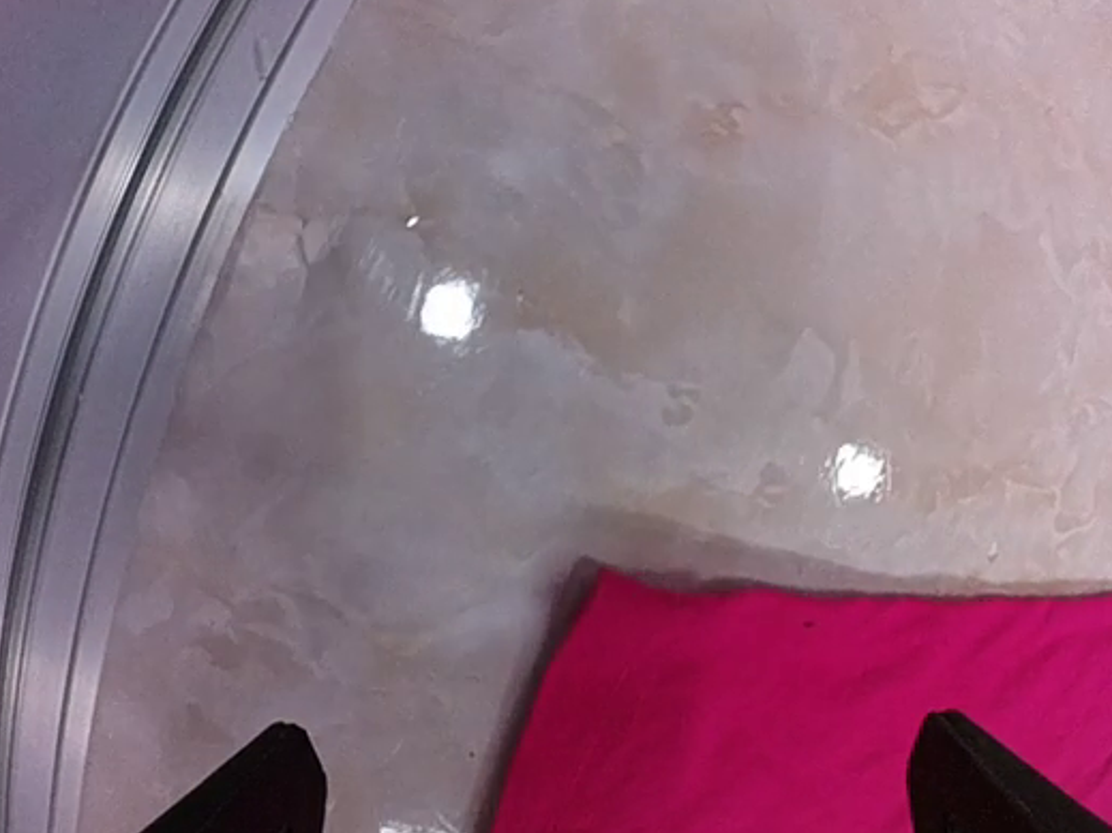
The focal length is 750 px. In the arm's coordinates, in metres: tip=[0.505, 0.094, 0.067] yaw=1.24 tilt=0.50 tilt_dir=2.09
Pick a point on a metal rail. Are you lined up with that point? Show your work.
Metal rail: at (153, 303)
Going straight down, the gripper lands at: (510, 627)
Error right in the picture: about -0.069 m
Error up in the picture: about 0.064 m
Picture right, in the arm's axes = (cos(yaw), sin(yaw)) = (cos(1.24), sin(1.24)) = (0.325, 0.946)
Picture up, in the arm's axes = (-sin(yaw), cos(yaw)) = (-0.946, 0.325)
Move = error right * picture right + error up * picture up = -0.069 * (0.325, 0.946) + 0.064 * (-0.946, 0.325) = (-0.083, -0.044) m
Target = tip + move = (0.505, 0.094) + (-0.083, -0.044) = (0.422, 0.050) m
Distance to move = sqrt((-0.083)^2 + (-0.044)^2) = 0.094 m
Lined up (within 0.02 m)? 0.094 >= 0.02, so no
